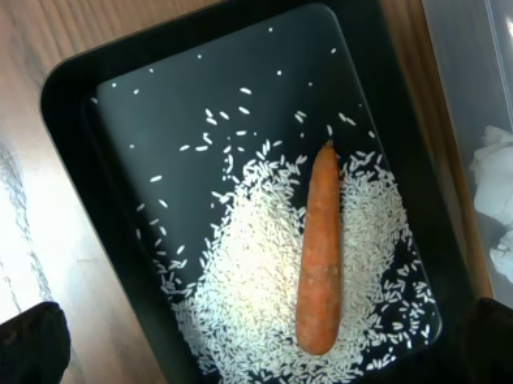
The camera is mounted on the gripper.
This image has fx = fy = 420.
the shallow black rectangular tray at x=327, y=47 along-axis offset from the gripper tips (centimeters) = 20.3
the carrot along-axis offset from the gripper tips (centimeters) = 13.5
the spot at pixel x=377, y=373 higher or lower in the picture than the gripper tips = lower
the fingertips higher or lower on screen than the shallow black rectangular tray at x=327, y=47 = lower
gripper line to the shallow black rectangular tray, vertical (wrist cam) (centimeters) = up 2.7
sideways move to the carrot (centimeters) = right 3.6
